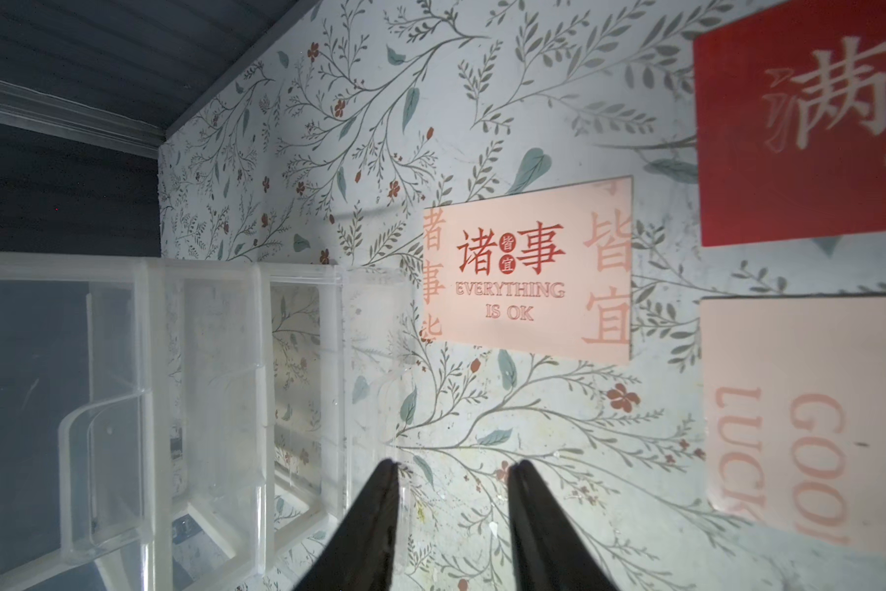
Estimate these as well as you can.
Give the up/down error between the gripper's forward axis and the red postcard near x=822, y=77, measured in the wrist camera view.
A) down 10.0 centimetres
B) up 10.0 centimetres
B)
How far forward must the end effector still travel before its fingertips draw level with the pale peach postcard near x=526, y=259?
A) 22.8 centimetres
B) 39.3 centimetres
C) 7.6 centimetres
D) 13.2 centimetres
D)
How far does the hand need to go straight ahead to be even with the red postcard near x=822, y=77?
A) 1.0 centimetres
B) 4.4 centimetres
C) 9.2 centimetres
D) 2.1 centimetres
C)
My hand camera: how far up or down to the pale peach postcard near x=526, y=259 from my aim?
Up 1.1 centimetres.
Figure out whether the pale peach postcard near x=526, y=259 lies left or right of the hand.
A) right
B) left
A)
